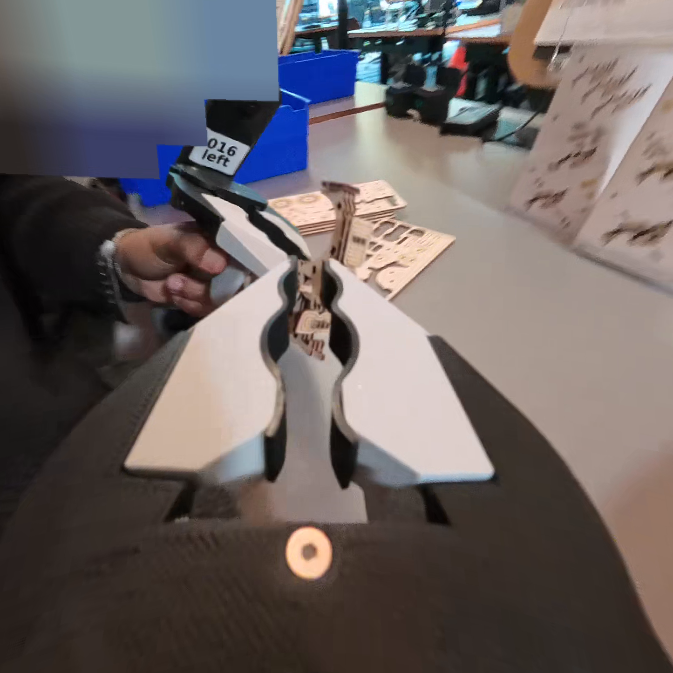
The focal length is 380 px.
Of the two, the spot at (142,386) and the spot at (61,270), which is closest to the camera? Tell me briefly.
The spot at (142,386), by the look of it.
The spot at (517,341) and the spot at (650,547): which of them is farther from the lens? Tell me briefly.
Looks like the spot at (517,341).
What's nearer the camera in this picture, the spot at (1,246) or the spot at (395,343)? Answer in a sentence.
The spot at (395,343) sits closer.
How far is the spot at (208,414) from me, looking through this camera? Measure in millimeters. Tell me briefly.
74 mm from the camera.
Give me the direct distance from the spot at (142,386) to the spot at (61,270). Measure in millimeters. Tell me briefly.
About 310 mm, straight-line.
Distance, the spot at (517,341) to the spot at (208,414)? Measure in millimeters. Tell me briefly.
Estimated: 272 mm.
